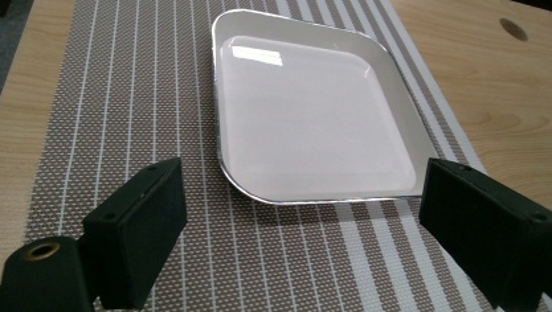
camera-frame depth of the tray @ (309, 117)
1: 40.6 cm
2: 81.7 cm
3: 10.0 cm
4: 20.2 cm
4: 20.2 cm
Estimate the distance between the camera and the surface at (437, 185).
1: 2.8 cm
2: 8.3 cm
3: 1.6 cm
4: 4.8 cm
2: 8.3 cm
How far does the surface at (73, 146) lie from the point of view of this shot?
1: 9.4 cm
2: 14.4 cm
2: 14.4 cm
